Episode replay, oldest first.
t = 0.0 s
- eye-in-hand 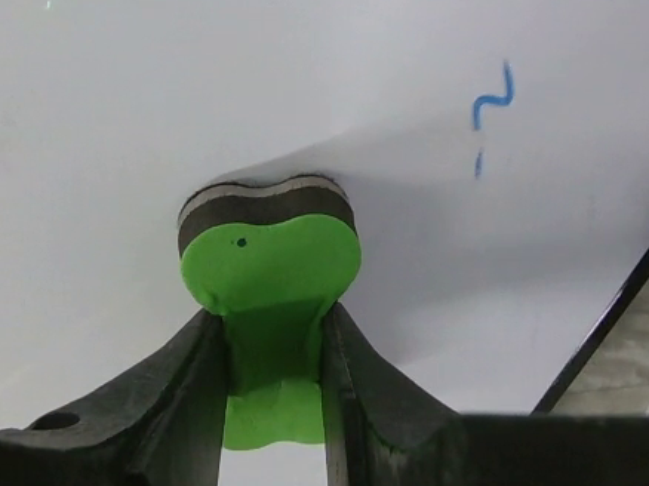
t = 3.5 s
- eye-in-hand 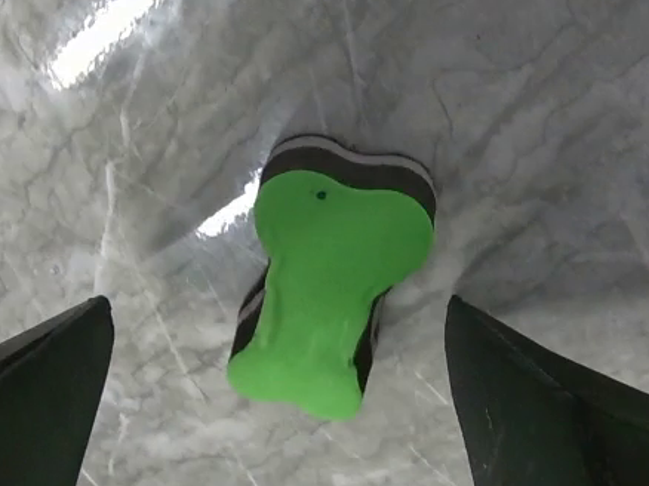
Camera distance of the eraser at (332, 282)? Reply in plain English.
From where the picture was taken, the eraser at (332, 282) is about 12.9cm away.

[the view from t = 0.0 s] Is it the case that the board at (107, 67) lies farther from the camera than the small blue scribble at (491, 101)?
nope

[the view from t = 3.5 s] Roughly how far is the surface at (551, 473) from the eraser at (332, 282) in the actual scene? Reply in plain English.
The segment joining the surface at (551, 473) and the eraser at (332, 282) has a length of 5.8cm.

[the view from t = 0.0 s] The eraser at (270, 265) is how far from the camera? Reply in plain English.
The estimated depth of the eraser at (270, 265) from the camera is 11.7cm.

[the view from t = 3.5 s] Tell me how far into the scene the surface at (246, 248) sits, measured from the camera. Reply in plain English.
From where the picture was taken, the surface at (246, 248) is about 15.1cm away.

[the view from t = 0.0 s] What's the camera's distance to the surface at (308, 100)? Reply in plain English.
Measured from the camera, the surface at (308, 100) is 12.4cm away.

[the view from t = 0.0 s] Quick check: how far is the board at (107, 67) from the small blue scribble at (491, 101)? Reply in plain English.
The Euclidean distance from the board at (107, 67) to the small blue scribble at (491, 101) measures 8.4cm.

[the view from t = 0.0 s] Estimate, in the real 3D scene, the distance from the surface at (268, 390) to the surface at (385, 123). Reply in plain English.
The actual distance between the surface at (268, 390) and the surface at (385, 123) is close to 6.8cm.

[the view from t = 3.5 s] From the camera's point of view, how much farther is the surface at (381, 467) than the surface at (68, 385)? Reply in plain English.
Compared with the surface at (68, 385), the surface at (381, 467) is farther from the lens by 8.0cm.

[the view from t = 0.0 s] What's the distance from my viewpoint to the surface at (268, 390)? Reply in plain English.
The surface at (268, 390) has a depth from the camera of 14.0cm.

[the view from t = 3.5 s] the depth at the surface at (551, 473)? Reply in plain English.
The camera is separated from the surface at (551, 473) by 8.8cm.

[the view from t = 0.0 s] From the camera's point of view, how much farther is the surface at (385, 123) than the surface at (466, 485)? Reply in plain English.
The camera's distance to the surface at (385, 123) is greater than its distance to the surface at (466, 485) by 9.9cm.

